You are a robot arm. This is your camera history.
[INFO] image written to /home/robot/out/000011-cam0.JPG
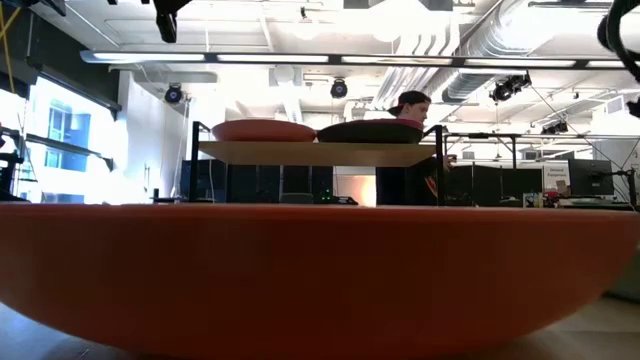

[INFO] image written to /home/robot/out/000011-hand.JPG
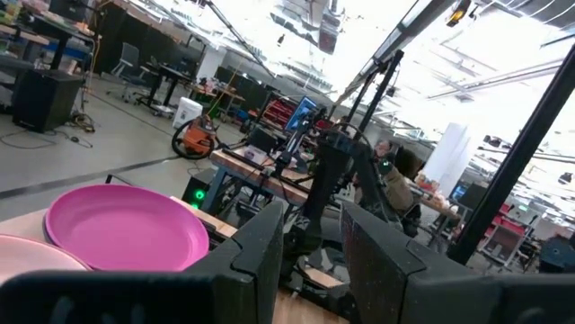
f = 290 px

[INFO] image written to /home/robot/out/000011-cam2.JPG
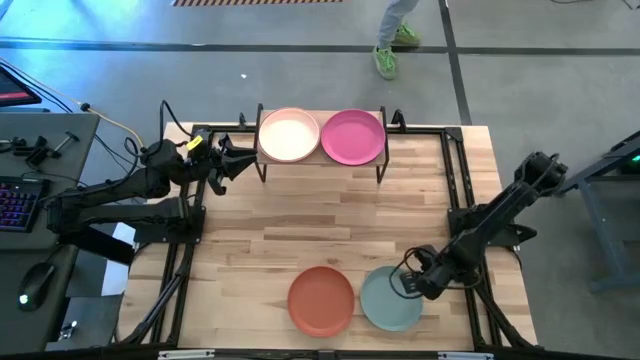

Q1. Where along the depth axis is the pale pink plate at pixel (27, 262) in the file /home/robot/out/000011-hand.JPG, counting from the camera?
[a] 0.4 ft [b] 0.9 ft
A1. [b] 0.9 ft

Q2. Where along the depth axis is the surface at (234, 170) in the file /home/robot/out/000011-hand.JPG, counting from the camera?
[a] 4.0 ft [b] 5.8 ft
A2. [b] 5.8 ft

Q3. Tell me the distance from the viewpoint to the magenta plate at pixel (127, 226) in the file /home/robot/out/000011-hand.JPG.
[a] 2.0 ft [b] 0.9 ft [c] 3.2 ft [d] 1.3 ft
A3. [d] 1.3 ft

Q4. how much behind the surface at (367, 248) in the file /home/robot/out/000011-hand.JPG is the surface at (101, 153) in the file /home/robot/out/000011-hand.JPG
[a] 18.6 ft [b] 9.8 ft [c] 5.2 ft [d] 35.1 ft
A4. [b] 9.8 ft

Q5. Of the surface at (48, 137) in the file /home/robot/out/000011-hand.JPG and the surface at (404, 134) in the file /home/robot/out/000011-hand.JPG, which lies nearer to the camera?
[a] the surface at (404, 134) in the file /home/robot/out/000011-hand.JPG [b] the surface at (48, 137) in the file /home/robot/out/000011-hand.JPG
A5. [b] the surface at (48, 137) in the file /home/robot/out/000011-hand.JPG

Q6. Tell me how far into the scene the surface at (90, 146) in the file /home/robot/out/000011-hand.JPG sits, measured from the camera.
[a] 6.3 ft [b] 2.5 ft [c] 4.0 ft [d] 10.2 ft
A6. [d] 10.2 ft

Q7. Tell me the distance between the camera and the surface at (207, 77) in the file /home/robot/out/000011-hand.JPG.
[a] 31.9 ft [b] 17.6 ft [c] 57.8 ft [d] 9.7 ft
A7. [b] 17.6 ft

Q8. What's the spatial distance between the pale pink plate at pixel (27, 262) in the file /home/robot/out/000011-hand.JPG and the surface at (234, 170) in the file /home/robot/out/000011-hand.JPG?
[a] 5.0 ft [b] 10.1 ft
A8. [a] 5.0 ft

